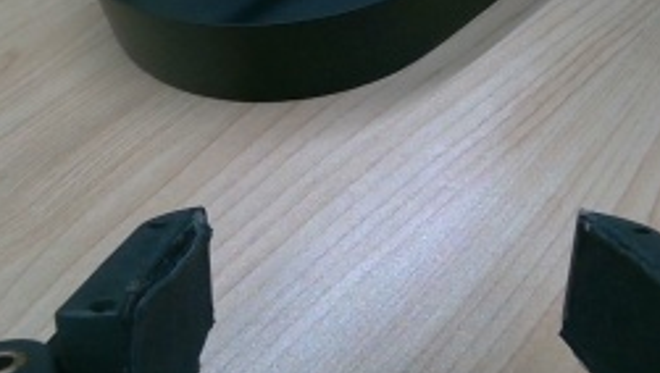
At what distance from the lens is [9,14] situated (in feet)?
0.799

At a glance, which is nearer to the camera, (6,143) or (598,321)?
(598,321)

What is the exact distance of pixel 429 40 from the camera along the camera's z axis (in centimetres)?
19.9

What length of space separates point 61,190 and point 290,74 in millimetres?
81

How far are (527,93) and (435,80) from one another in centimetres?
3.0

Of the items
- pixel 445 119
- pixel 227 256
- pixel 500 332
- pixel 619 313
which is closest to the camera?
pixel 619 313

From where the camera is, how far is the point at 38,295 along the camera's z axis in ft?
0.512

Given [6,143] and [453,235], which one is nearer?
[453,235]

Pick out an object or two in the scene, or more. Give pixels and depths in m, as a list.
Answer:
- tray (303,45): 0.179 m

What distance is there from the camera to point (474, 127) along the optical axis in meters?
0.179

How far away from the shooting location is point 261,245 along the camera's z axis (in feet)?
0.523

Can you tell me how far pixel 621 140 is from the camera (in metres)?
0.169

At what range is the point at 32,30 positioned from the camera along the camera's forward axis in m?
0.235

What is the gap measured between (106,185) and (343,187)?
0.075 m

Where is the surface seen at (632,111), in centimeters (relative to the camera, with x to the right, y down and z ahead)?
(9.4, -2.3, 17.6)

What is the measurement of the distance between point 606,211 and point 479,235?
35 mm

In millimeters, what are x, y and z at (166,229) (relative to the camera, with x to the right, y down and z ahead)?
(-27, 7, 93)

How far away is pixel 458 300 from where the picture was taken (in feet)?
0.469
